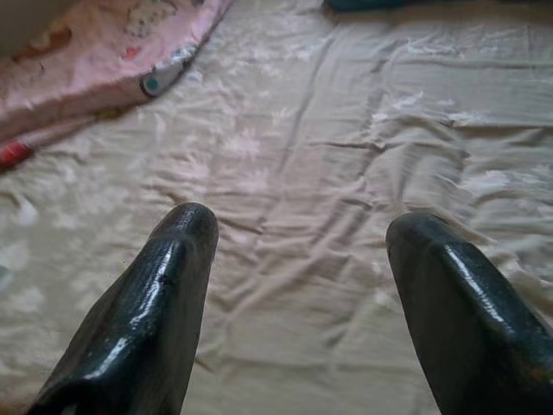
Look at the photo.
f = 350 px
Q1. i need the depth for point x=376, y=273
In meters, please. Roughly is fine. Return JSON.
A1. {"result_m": 0.45}

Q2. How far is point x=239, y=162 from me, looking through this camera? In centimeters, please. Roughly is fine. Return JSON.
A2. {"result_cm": 63}

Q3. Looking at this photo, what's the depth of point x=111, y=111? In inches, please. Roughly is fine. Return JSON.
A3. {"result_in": 31}

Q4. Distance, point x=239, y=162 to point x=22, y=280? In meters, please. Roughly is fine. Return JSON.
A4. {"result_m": 0.40}

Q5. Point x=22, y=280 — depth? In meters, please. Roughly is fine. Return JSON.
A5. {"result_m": 0.54}

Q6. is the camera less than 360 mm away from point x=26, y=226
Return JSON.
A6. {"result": false}

